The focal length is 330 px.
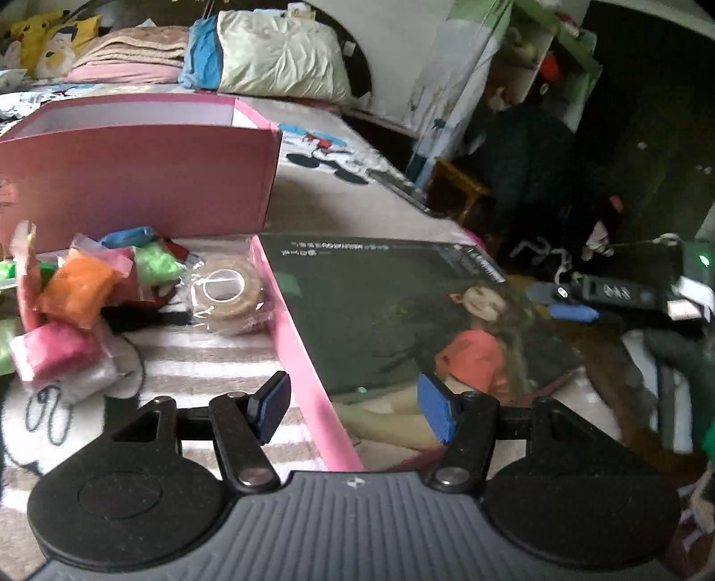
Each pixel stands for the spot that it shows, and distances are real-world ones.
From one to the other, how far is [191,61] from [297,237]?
117.3 centimetres

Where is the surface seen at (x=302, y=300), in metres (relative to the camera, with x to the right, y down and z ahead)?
(-0.034, 0.001, 0.221)

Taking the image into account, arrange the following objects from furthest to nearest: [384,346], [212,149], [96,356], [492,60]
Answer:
1. [492,60]
2. [212,149]
3. [384,346]
4. [96,356]

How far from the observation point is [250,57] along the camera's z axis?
0.945 m

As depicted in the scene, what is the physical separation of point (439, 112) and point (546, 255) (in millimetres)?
1196

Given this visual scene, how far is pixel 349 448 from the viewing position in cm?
15.3

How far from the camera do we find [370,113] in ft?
5.390

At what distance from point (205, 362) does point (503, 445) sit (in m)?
0.214

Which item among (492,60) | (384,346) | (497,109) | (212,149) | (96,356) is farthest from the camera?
(497,109)

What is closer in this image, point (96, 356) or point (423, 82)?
point (96, 356)

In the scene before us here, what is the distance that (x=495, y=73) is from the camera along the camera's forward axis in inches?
57.03

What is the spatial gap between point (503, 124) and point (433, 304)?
5.616ft

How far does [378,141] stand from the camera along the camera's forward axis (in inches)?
64.79

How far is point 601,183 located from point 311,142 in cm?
182.0

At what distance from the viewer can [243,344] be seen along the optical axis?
0.701 feet

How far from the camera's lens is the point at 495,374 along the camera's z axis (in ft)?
0.748

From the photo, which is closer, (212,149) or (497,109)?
(212,149)

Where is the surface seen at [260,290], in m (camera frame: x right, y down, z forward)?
(-0.060, -0.005, 0.208)

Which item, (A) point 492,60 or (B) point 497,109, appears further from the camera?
(B) point 497,109

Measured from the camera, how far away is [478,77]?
1.390 m

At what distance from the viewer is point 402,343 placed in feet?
0.725

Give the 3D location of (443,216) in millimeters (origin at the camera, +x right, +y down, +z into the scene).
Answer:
(158, -145, 571)
